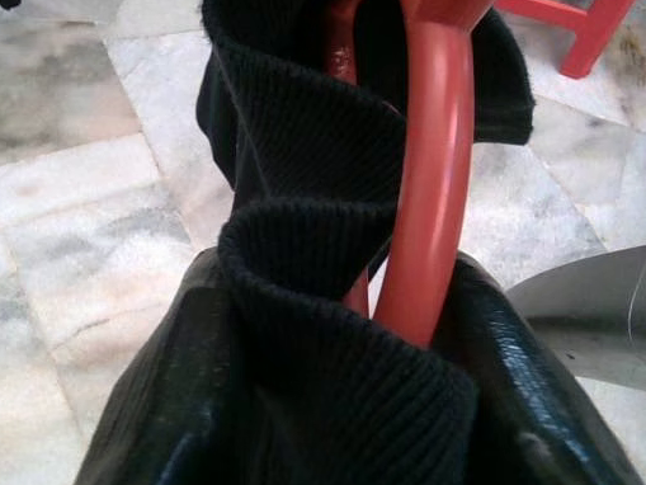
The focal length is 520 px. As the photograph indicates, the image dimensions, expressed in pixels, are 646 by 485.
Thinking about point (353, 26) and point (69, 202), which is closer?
point (353, 26)

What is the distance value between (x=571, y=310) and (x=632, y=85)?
2.913ft

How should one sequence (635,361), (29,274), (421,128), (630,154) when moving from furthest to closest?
1. (630,154)
2. (29,274)
3. (635,361)
4. (421,128)

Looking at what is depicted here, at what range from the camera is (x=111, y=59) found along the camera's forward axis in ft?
3.145

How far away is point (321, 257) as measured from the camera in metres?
0.067

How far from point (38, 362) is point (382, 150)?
0.833 metres

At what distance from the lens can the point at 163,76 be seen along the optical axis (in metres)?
0.959

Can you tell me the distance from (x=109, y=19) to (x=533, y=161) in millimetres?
862

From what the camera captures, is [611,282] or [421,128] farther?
[611,282]

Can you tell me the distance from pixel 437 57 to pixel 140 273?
2.689 feet

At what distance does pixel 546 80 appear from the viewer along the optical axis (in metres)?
1.001

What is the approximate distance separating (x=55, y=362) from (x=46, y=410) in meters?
0.070

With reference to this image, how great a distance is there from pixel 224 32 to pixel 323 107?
1.8 cm

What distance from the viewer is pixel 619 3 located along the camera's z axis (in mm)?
878

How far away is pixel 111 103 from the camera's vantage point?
36.37 inches

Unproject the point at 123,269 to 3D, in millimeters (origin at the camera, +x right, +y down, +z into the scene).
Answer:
(-325, 45, 816)

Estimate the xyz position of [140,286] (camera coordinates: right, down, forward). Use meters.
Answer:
(-0.295, 0.071, 0.809)

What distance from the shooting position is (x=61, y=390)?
0.740 meters

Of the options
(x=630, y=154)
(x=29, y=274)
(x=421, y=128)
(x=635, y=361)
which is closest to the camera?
(x=421, y=128)

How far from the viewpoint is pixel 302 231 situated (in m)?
0.065

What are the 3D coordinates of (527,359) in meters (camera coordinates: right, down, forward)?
(0.023, 0.013, 0.060)

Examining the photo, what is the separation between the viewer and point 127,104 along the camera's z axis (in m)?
0.927

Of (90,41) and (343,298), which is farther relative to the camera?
(90,41)
